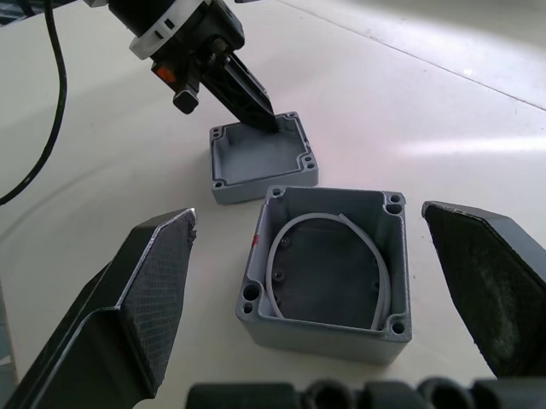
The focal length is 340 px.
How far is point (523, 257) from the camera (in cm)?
6.4
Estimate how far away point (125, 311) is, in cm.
6.1
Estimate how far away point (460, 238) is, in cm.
8.3
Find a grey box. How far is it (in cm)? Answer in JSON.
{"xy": [325, 290], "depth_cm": 18.0}
